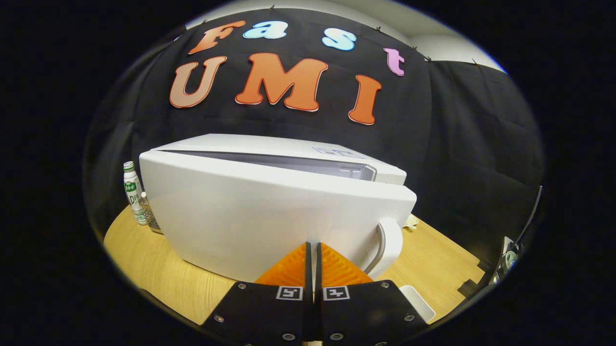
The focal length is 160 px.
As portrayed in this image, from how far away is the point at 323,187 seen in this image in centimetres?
12.7

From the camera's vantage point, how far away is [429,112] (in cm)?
72.4

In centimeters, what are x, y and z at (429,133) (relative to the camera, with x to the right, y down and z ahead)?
(76.5, -30.3, 76.4)

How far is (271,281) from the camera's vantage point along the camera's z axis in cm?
7.6

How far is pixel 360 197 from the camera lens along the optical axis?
129mm

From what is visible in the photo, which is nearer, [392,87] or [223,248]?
[223,248]

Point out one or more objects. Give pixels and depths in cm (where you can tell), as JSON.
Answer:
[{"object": "curved white door handle", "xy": [390, 246]}, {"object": "microwave door", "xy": [269, 217], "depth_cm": 13.3}, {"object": "round wooden table", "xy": [158, 269]}, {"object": "green label", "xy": [132, 192]}]

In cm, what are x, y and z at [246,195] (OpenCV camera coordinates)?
(-5.2, 2.2, 12.7)

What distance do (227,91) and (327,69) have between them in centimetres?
43.2

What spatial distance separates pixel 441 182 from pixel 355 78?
806 mm

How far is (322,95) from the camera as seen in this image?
59.0 centimetres

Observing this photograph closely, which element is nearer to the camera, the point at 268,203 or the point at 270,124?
the point at 268,203

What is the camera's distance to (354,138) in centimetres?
69.0

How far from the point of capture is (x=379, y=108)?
2.187 ft

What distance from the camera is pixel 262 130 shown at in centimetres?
58.8

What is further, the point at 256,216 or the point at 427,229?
the point at 427,229

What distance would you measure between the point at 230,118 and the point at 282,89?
0.24 meters

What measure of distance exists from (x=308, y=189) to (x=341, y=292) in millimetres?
89
